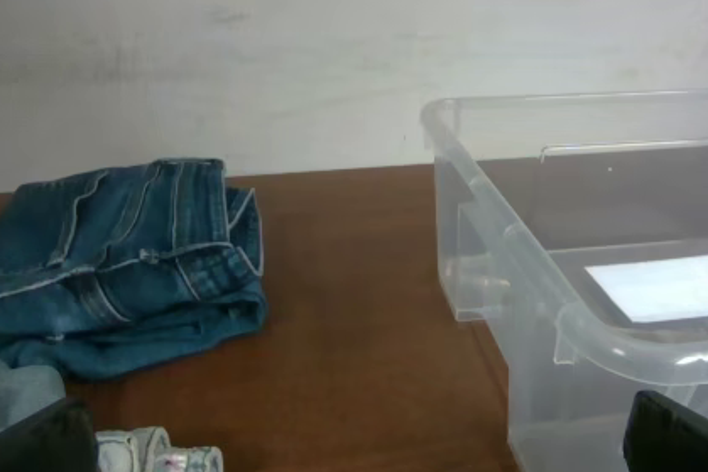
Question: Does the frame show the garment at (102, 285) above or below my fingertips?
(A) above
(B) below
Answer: (A) above

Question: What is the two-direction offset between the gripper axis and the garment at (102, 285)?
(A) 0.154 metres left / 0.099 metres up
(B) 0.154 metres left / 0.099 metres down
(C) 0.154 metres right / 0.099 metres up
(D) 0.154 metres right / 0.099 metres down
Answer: (B) 0.154 metres left / 0.099 metres down

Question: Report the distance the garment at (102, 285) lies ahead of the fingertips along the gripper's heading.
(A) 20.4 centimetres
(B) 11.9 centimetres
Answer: (A) 20.4 centimetres

